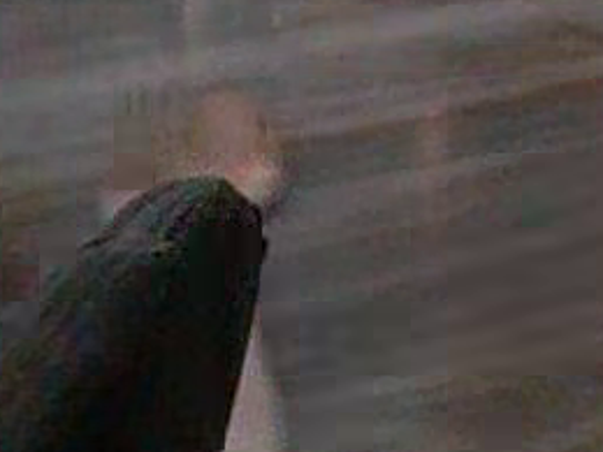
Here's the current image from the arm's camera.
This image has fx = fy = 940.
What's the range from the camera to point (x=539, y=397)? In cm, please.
Approximately 23.1 cm.
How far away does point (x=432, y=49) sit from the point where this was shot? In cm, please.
Approximately 44.0 cm.
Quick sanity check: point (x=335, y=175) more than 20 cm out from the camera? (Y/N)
Y.
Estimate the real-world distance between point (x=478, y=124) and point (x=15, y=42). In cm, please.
Approximately 27.9 cm.
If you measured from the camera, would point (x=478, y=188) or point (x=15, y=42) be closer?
Point (x=478, y=188).
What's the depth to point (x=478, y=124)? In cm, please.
Approximately 36.6 cm.
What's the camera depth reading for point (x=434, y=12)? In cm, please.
Approximately 48.4 cm.
